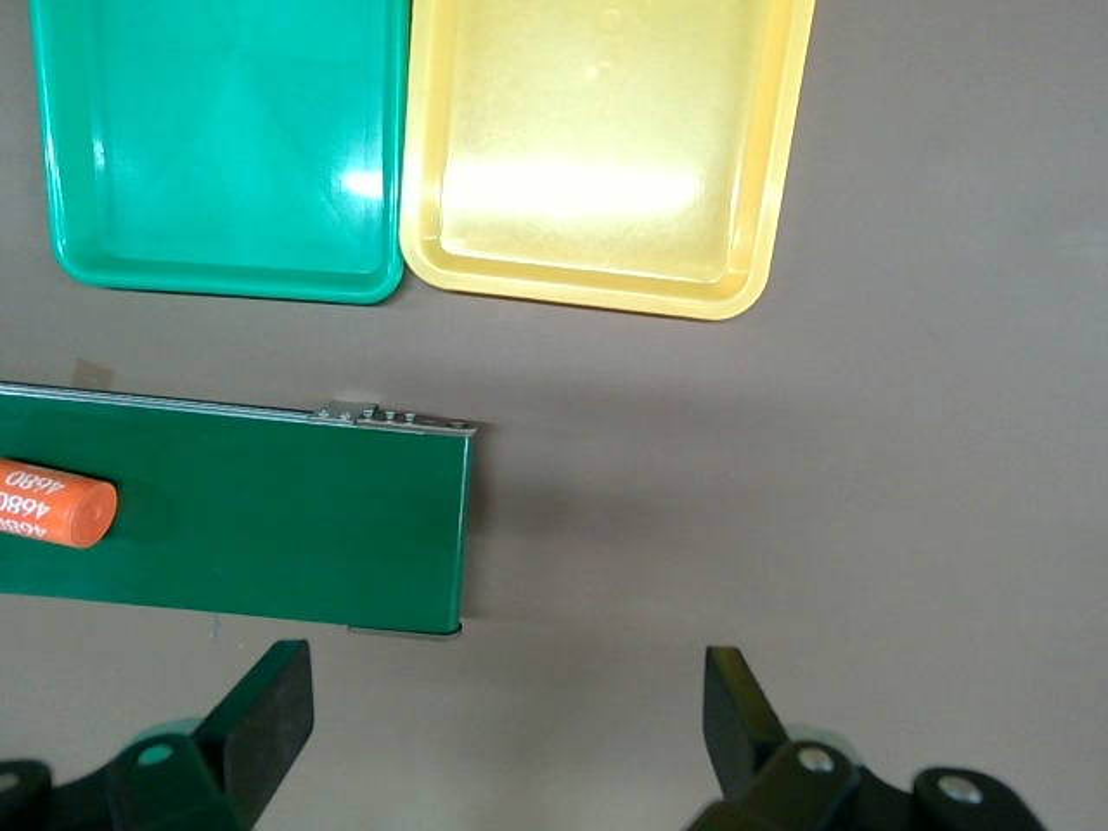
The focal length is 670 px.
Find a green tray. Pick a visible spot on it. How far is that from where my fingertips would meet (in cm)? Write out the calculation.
Where the fingertips would meet: pixel (514, 662), depth ≈ 16.4 cm
Green tray: pixel (324, 515), depth ≈ 47.2 cm
Ahead = object depth - fingertip depth = 47.2 - 16.4 = 30.8 cm
Right of the fingertips ≈ -15.4 cm
Down from the fingertips ≈ 0.9 cm
Distance = √(ahead² + right² + down²) = √(30.8² + (-15.4)² + 0.9²) = 34.4 cm
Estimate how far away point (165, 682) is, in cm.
57.5
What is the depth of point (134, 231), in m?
0.498
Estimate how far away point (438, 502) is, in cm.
47.3
